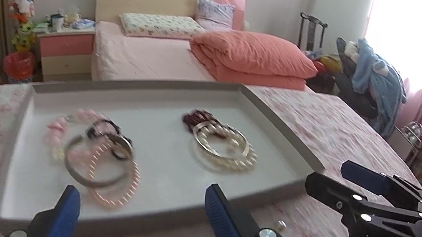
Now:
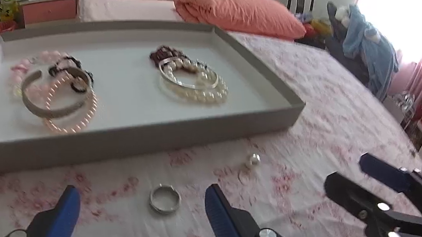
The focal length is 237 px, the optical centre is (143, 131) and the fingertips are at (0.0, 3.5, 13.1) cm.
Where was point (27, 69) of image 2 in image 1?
[64, 129]
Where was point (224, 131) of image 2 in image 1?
[256, 202]
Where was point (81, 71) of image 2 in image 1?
[121, 137]
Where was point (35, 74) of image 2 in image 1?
[76, 138]
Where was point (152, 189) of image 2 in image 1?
out of view
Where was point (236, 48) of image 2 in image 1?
[261, 109]
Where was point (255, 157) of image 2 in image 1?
[281, 223]
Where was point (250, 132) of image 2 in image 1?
[276, 198]
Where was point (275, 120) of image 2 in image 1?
[299, 187]
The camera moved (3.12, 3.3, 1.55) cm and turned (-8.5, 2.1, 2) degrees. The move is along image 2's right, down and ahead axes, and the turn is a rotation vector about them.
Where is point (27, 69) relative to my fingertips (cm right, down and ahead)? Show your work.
Same point in image 1: (64, 129)
Lens distortion: too large to triangulate
Depth by eye ≈ 24.2 cm
Right of the camera ≈ -13.3 cm
Down from the camera ≈ -7.2 cm
Offset = (right, down, depth) - fingertips = (-13.3, -7.2, 24.2) - (0.0, 3.5, 13.1) = (-13.3, -10.7, 11.1) cm
Between the fingers? no
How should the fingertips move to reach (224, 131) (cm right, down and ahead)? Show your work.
Same point in image 1: (256, 202)
Lens distortion: too large to triangulate
Depth by eye ≈ 18.9 cm
Right of the camera ≈ 6.7 cm
Down from the camera ≈ 0.0 cm
Offset = (right, down, depth) - fingertips = (6.7, 0.0, 18.9) - (0.0, 3.5, 13.1) = (6.7, -3.5, 5.8) cm
Between the fingers? no
